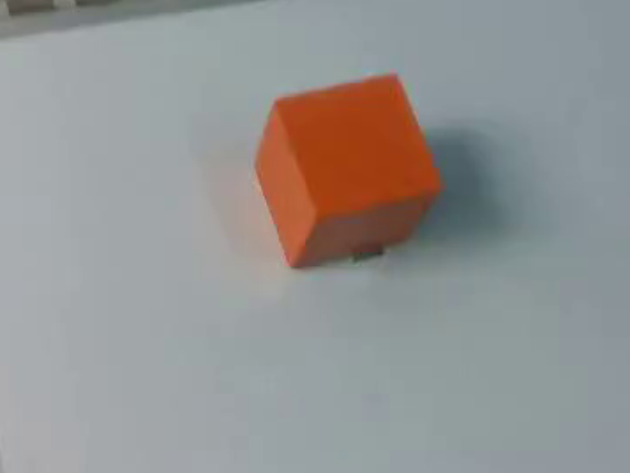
Measured point to point, the orange cube at pixel (348,168) and the spot at pixel (369,115) are 1.0 inches apart.
As the crow flies, the spot at pixel (491,468) to the spot at pixel (18,427) is 6.8 inches.
The photo places the orange cube at pixel (348,168) at a depth of 15.3 inches.
The depth at the spot at pixel (491,468) is 15.9 inches.
The difference in camera distance, the spot at pixel (535,96) minus the spot at pixel (170,468), is 4.3 inches.
The spot at pixel (396,297) and the spot at pixel (170,468) sit about 4.4 inches from each other.
From where the picture was taken, the spot at pixel (369,115) is about 15.8 inches away.
